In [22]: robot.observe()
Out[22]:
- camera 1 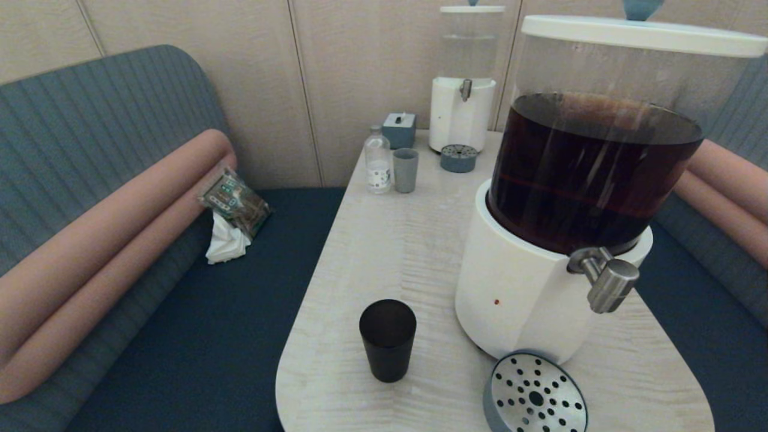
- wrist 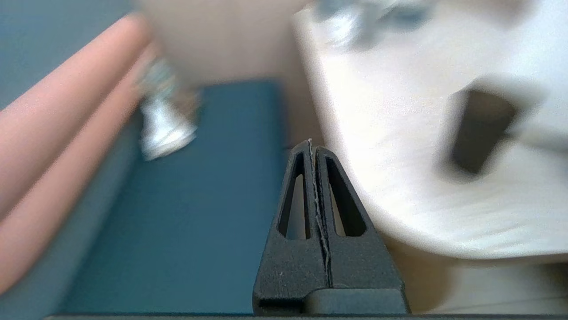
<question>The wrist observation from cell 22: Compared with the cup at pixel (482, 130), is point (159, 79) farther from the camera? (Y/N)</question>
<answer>Y</answer>
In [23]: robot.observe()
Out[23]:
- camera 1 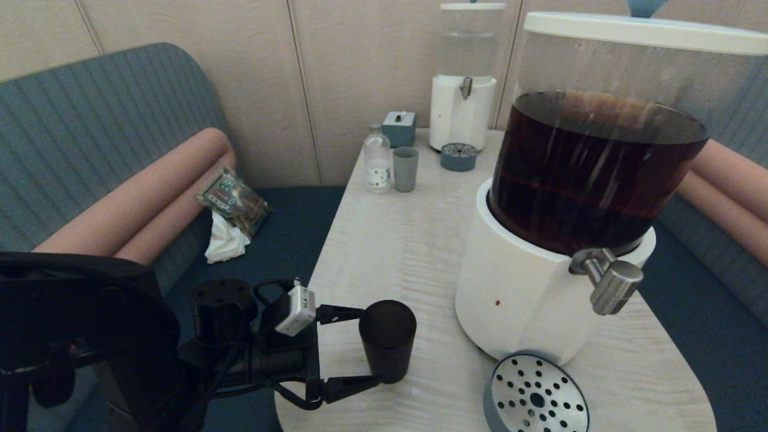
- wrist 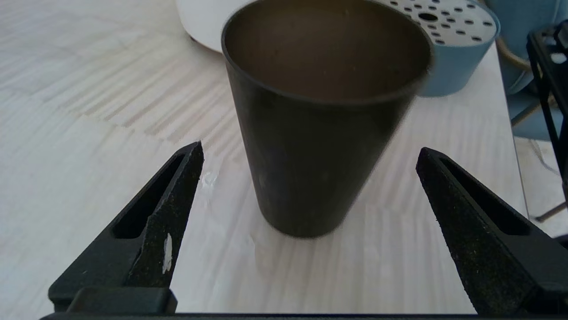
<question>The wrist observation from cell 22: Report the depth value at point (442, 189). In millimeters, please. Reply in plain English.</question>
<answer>Seen from the camera, point (442, 189) lies at a depth of 395 mm.</answer>
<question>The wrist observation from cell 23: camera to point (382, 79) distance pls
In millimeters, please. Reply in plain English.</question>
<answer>In camera coordinates, point (382, 79) has a depth of 141 mm.</answer>
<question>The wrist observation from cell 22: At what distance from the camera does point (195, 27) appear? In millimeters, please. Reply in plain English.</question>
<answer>The distance from the camera to point (195, 27) comes out to 1329 mm.</answer>
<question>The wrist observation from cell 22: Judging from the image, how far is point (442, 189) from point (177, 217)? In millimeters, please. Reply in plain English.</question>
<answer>Between point (442, 189) and point (177, 217), the distance is 678 mm.</answer>
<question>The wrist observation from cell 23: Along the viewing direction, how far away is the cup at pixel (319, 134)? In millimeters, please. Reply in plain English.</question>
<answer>The z-distance from the camera to the cup at pixel (319, 134) is 109 mm.</answer>
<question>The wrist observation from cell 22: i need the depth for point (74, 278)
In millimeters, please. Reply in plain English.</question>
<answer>Point (74, 278) is at a depth of 702 mm.</answer>
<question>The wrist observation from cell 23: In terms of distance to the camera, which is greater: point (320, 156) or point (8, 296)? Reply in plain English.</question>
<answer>Comparing how far point (320, 156) and point (8, 296) are from the camera, the farther is point (8, 296).</answer>
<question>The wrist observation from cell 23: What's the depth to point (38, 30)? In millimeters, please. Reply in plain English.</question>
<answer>Along the camera's viewing axis, point (38, 30) is 369 mm out.</answer>
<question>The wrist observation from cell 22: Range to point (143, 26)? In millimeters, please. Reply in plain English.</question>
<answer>The distance from the camera to point (143, 26) comes out to 1103 mm.</answer>
